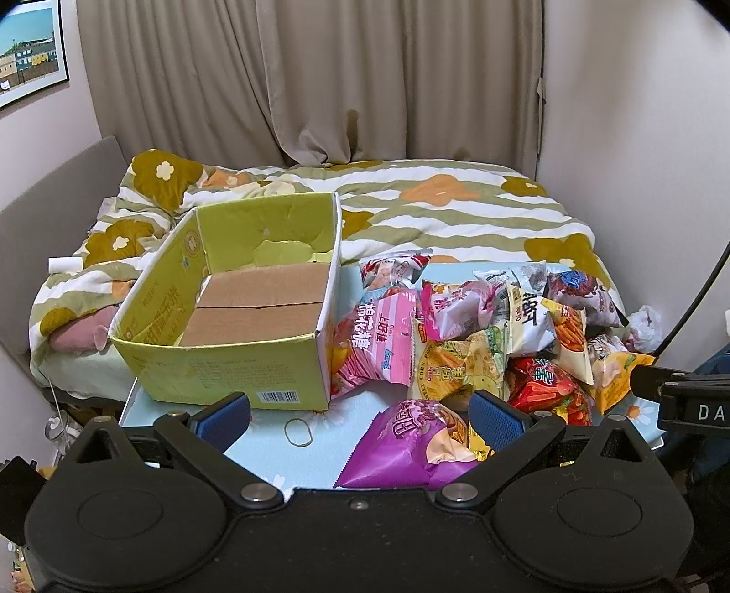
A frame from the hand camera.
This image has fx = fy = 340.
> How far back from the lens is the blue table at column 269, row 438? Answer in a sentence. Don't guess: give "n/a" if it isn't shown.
The camera is separated from the blue table at column 269, row 438 by 36.1 centimetres.
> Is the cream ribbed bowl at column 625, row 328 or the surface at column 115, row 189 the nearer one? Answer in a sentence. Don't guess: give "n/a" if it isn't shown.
n/a
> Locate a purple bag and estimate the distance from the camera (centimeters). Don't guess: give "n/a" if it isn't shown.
column 410, row 451, 25.2 centimetres
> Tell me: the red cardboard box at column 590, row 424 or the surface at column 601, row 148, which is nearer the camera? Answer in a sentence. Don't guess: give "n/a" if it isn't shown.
n/a
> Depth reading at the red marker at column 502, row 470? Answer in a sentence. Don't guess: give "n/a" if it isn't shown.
n/a
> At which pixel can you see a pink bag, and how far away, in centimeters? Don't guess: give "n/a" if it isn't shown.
column 381, row 340, 36.9 centimetres
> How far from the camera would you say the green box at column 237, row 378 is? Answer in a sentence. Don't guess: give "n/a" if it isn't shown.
In this image, the depth of the green box at column 237, row 378 is roughly 32.9 centimetres.
